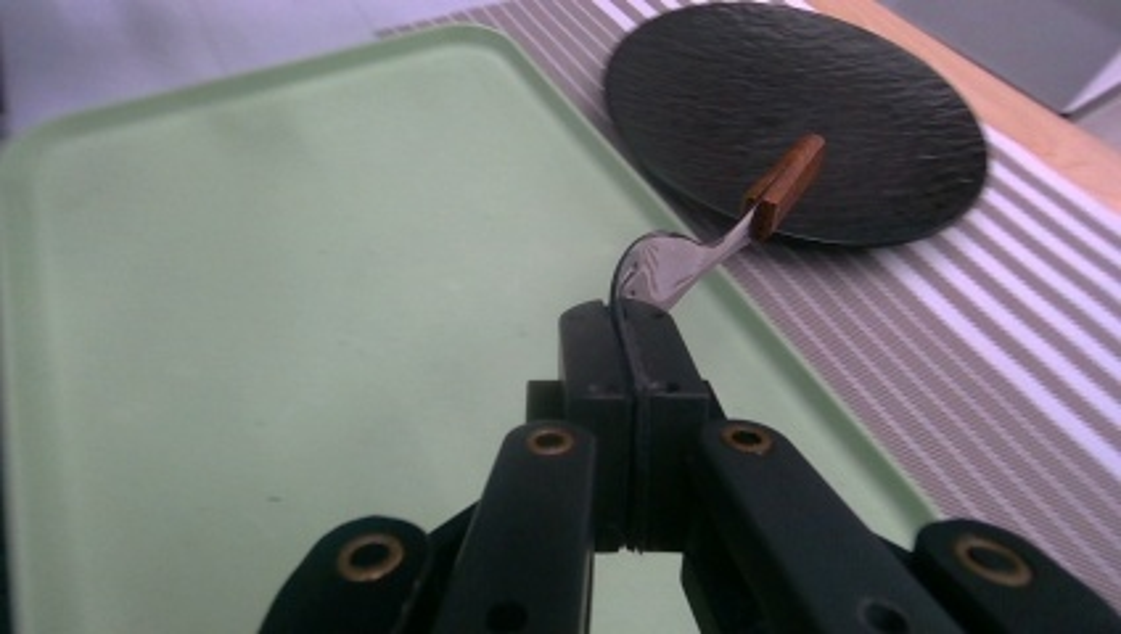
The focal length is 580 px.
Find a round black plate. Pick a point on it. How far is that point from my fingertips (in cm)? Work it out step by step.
Where the fingertips would meet: at (605, 350), depth ≈ 11.2 cm
Round black plate: at (733, 75), depth ≈ 34.5 cm
Forward = object depth - fingertip depth = 34.5 - 11.2 = 23.3 cm
Right of the fingertips ≈ 9.6 cm
Down from the fingertips ≈ -15.2 cm
Distance = √(forward² + right² + down²) = √(23.3² + 9.6² + (-15.2)²) = 29.4 cm
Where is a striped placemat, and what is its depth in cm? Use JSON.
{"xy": [955, 328], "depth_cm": 26.0}
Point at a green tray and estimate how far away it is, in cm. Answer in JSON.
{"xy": [310, 236], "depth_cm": 26.4}
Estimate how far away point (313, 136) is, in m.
0.302
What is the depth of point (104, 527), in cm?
18.9
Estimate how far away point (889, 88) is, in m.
0.347
